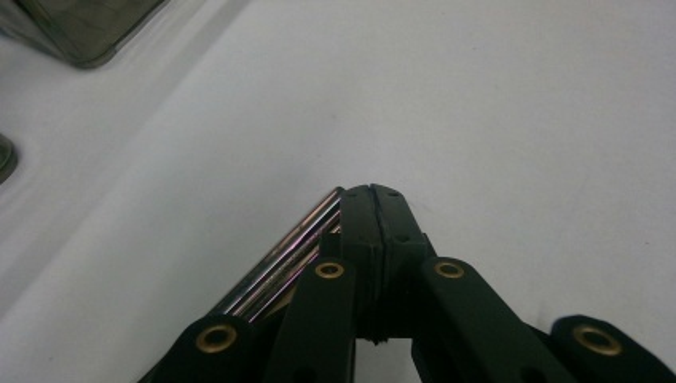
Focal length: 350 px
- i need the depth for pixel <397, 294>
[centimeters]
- Roughly 7.6 centimeters.
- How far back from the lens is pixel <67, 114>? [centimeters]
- Roughly 12.7 centimeters.
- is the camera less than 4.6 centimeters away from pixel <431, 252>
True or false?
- False.
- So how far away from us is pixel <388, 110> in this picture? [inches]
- Roughly 5.3 inches.
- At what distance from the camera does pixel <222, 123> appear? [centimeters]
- Roughly 12.9 centimeters.
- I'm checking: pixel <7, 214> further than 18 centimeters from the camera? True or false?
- False.
